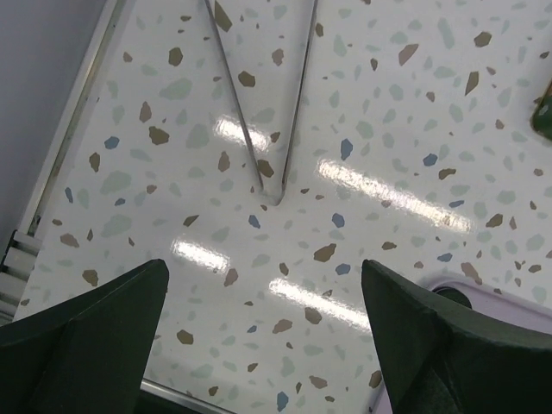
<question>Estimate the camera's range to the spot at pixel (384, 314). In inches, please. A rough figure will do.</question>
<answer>About 5 inches.</answer>
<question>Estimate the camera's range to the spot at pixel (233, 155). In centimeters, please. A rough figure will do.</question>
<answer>About 34 centimeters.</answer>
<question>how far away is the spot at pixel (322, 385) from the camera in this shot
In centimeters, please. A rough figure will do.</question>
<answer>About 36 centimeters.</answer>
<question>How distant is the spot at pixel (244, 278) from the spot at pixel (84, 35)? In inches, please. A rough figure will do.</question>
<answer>About 12 inches.</answer>
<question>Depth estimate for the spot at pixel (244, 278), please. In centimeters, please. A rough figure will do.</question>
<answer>About 35 centimeters.</answer>
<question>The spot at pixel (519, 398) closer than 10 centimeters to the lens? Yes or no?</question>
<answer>Yes.</answer>
